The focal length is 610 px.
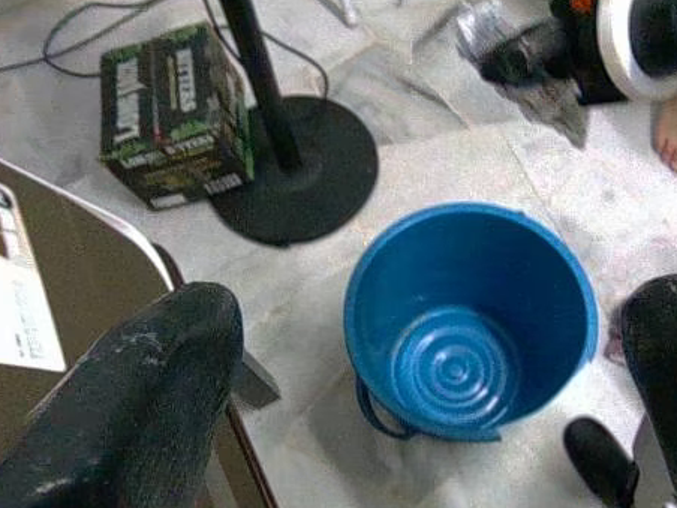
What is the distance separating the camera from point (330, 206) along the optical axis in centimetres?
95.6

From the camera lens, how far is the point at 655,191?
92.1 cm

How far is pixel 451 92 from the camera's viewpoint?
1039 millimetres

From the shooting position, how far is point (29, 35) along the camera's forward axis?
1.190m

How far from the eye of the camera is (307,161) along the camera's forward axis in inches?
39.06

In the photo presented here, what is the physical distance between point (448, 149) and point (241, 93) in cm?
35.1

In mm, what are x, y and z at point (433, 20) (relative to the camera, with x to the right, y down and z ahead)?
(173, -425, 1112)

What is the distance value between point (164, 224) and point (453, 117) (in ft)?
1.644

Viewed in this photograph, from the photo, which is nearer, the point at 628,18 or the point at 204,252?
the point at 628,18

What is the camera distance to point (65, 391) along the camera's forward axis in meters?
0.068

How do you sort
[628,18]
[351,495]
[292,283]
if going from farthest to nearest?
1. [292,283]
2. [351,495]
3. [628,18]

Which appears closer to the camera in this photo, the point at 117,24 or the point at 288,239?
the point at 288,239

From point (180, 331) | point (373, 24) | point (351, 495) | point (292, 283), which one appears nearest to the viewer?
point (180, 331)

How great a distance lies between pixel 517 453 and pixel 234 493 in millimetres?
585

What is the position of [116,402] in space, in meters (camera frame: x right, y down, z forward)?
(-0.023, 0.016, 0.066)

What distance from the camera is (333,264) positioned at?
928 mm

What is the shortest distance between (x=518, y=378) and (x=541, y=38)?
567 millimetres

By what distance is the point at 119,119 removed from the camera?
0.916 metres

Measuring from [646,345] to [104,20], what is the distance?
1283 millimetres

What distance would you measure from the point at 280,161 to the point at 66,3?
23.41 inches

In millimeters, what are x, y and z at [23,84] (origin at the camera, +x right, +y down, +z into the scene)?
(-556, -299, 1137)

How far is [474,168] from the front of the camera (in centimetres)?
97.2

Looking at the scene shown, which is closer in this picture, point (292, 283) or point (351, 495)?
point (351, 495)
